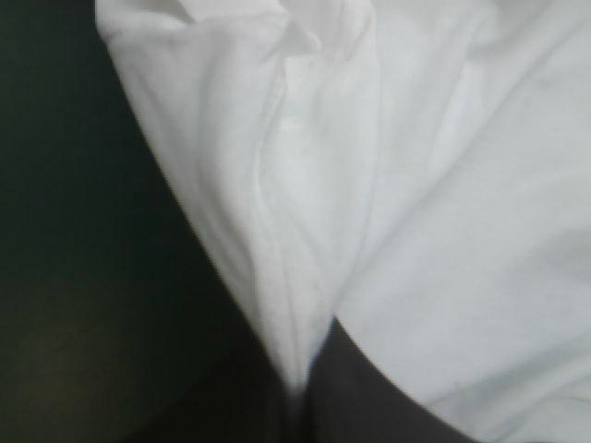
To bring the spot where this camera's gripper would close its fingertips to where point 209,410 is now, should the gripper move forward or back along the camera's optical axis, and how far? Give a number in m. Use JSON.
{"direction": "back", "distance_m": 0.054}

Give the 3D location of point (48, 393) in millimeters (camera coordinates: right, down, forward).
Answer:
(-87, 70, 165)

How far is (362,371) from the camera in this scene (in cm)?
7.8

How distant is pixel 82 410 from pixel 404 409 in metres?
0.142

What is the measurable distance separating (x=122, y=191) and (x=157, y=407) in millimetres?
80

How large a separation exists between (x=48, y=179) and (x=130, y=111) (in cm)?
3.9

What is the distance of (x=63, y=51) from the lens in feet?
0.568

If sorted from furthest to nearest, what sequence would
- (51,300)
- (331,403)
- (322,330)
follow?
(51,300), (322,330), (331,403)

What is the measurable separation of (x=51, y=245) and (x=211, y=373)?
0.387 feet

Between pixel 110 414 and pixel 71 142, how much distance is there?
10.1cm

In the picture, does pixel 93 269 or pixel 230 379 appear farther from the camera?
pixel 93 269

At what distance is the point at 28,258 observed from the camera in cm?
16.8

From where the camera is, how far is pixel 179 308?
0.559 ft

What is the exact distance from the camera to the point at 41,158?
0.171 metres

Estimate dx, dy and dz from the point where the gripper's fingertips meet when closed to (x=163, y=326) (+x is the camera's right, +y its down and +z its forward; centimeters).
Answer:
(-4.9, 1.6, 5.0)

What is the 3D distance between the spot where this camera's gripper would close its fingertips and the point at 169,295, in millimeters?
69

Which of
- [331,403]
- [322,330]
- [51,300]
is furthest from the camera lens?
[51,300]

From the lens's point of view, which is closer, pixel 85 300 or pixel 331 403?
pixel 331 403

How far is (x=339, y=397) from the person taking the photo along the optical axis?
7.0 cm

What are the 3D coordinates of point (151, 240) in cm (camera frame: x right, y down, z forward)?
(-5.2, 1.6, 17.1)

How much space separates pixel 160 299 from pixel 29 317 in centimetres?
4.7

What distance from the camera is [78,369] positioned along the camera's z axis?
6.56 inches

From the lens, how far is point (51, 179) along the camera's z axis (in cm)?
17.0

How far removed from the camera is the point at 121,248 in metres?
0.170

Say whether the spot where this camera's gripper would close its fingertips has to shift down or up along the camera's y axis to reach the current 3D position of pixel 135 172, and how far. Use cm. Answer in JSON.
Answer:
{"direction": "up", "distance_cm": 4.2}

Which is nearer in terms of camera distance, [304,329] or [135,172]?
[304,329]

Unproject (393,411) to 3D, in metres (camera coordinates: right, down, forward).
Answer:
(0.015, 0.030, 0.066)
